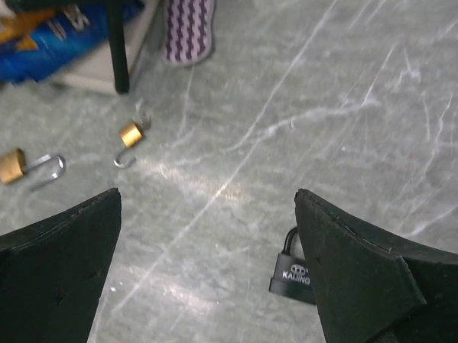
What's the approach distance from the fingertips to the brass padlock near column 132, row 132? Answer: 26.4 cm
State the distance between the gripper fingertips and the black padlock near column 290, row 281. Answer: 26.0 cm
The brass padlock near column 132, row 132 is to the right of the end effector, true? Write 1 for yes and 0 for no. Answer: 0
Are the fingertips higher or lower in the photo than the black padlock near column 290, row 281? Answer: higher
